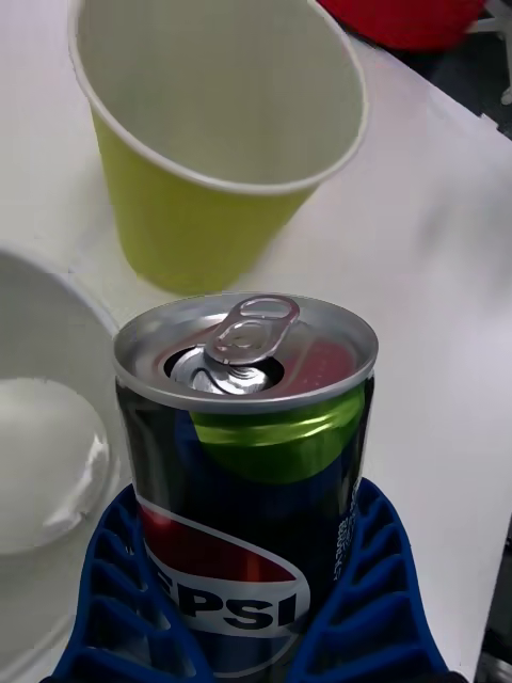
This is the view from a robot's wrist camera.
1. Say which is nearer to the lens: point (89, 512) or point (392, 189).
point (89, 512)
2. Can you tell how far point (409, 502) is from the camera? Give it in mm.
477
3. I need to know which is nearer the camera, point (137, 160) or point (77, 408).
point (137, 160)
